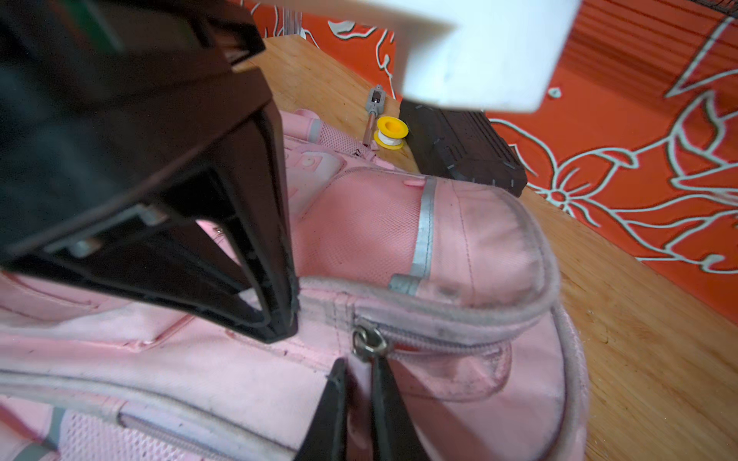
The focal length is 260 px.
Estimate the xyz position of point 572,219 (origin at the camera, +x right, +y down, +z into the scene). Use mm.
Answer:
(370, -5, 451)

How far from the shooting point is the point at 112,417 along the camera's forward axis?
10.0cm

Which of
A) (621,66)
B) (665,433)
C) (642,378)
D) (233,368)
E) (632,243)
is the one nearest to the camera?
(233,368)

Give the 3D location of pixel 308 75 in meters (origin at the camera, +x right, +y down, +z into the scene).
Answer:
(-0.113, -0.295, 0.556)

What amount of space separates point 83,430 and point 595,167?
0.626m

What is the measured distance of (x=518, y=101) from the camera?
0.055 meters

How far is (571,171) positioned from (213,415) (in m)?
0.581

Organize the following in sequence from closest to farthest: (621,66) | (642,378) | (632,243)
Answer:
(642,378), (621,66), (632,243)

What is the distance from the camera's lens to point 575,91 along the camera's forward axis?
0.409m

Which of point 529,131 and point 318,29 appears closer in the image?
point 529,131

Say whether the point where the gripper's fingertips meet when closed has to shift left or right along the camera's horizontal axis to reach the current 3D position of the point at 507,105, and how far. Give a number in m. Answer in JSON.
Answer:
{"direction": "right", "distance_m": 0.033}

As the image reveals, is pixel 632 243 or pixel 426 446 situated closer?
pixel 426 446

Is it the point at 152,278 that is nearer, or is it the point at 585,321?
the point at 152,278

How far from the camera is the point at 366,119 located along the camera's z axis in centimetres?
50.1

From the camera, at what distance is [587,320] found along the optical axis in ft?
1.084

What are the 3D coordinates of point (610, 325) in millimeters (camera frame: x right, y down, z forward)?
(323, 125, 333)

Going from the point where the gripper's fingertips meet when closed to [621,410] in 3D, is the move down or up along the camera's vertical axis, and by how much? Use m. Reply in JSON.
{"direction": "down", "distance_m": 0.134}

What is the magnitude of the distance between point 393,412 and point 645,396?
399mm

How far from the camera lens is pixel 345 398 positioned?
7.4 cm

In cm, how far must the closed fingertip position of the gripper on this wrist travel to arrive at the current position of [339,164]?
16.6

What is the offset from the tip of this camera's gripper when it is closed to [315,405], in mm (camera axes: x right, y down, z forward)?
(-16, 13, 1)

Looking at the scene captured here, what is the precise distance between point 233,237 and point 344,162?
0.575 feet

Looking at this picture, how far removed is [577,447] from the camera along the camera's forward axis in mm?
92

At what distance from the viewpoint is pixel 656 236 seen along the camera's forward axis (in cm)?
42.4

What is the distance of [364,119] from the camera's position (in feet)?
1.640

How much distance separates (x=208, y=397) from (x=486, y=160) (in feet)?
1.308

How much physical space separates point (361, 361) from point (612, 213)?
567mm
